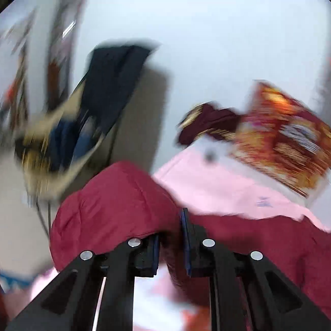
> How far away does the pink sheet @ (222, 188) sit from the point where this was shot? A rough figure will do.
It's 37cm away.
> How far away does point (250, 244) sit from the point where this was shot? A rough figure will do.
It's 16cm away.
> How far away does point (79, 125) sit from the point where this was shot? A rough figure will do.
It's 63cm away.
